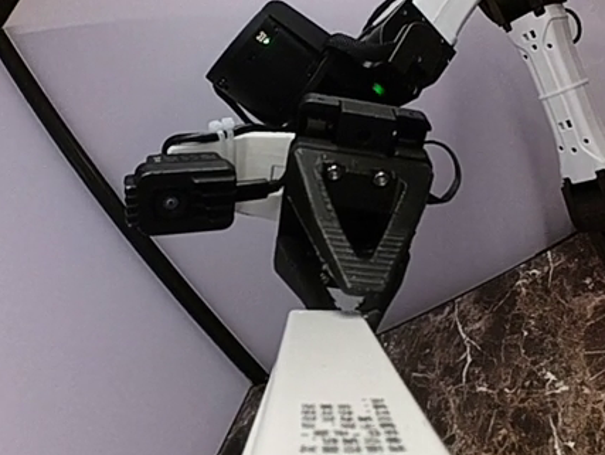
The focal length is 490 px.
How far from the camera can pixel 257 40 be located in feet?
0.899

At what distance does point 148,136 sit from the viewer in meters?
0.875

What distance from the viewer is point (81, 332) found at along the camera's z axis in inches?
30.37

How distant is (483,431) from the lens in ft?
1.604

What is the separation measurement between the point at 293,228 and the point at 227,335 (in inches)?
33.20

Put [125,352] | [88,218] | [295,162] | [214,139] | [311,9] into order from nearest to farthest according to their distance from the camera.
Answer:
[295,162] < [214,139] < [311,9] < [125,352] < [88,218]

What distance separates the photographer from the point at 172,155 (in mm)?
223

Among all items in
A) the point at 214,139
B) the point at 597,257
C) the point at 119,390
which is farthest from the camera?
the point at 119,390

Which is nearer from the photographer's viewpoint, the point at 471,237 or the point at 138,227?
the point at 138,227

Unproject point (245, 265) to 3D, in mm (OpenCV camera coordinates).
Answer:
(-111, 75, 947)

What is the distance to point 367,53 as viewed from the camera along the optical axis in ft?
0.944

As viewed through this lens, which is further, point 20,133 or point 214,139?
point 20,133

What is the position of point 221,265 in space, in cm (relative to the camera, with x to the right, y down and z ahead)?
(-16.1, 7.7, 96.4)

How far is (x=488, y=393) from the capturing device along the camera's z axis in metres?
0.536

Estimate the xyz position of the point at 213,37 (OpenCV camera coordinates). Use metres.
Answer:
(-0.151, -0.312, 0.755)

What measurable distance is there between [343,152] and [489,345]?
0.495 m

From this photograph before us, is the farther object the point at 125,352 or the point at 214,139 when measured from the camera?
the point at 125,352

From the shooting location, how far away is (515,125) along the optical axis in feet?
2.265

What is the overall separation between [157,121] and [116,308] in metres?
0.355

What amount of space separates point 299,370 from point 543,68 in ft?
1.551

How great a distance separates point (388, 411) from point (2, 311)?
2.525 feet

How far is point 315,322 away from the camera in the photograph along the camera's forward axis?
15.4 cm

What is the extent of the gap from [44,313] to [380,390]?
784 millimetres
